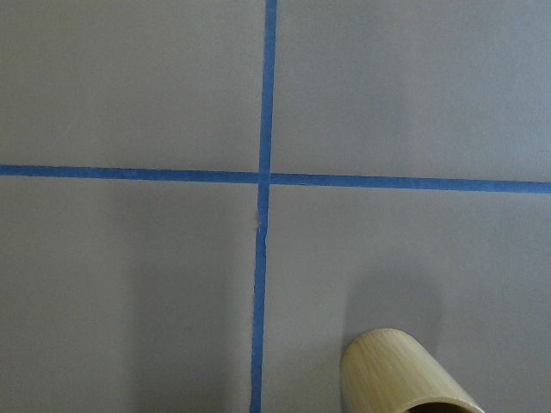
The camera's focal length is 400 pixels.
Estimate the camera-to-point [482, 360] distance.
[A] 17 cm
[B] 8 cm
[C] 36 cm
C
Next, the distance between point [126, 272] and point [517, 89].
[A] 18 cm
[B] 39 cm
B
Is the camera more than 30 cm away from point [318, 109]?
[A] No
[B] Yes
B
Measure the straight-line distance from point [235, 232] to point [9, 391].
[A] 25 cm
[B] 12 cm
A
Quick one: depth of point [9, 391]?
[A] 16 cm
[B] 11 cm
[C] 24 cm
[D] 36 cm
D
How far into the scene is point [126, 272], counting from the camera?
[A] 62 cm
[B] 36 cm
B
